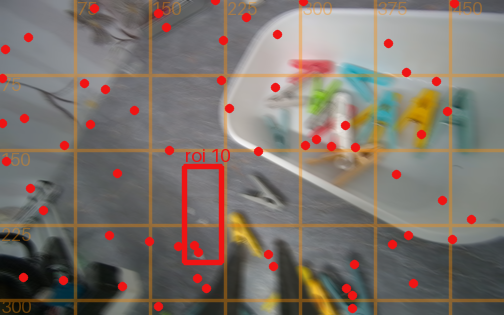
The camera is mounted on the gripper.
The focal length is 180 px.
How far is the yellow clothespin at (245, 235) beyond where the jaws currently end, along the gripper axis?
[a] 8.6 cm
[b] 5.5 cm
[a] 8.6 cm
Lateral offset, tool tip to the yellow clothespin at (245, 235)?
Left by 1.4 cm.
